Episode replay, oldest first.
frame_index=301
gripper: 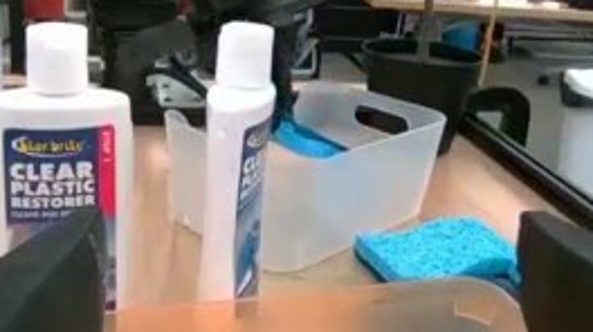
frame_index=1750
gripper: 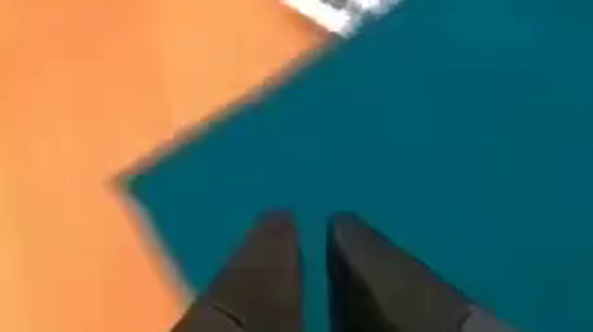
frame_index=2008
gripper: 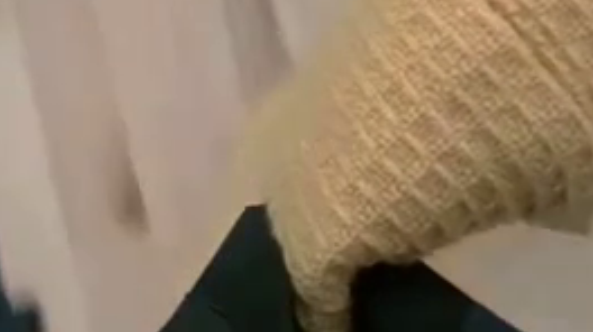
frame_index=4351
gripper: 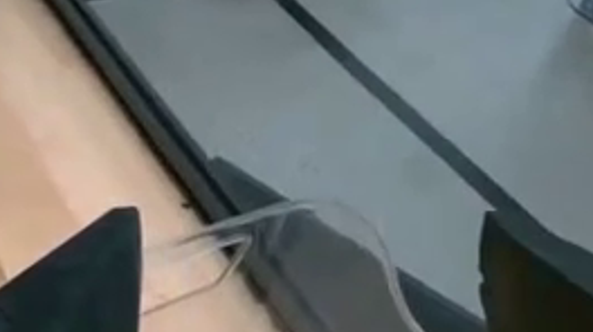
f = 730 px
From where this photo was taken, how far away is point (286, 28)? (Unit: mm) About 2144mm.
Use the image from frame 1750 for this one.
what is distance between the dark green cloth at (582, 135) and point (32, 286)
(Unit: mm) About 121mm.
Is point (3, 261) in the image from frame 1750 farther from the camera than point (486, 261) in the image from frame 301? Nope.
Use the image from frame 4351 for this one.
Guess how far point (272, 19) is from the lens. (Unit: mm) About 2160mm.
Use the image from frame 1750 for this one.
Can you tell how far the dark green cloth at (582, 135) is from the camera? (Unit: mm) About 131mm.
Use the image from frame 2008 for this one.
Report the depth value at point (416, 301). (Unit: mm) About 76mm.
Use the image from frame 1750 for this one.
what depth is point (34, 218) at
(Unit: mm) About 167mm.
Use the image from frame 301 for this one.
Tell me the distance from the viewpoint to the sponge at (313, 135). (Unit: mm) About 560mm.
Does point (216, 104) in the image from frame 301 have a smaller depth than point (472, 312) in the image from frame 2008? Nope.
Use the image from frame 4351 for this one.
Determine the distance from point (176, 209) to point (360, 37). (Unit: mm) About 1828mm.
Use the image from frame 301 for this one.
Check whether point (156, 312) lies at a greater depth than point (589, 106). Nope.
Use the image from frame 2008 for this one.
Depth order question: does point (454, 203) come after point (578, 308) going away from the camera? Nope.
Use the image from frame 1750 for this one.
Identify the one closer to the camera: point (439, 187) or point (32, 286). Point (439, 187).
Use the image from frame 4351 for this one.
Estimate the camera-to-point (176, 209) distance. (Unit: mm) About 427mm.
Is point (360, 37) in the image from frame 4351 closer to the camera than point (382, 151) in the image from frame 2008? Nope.
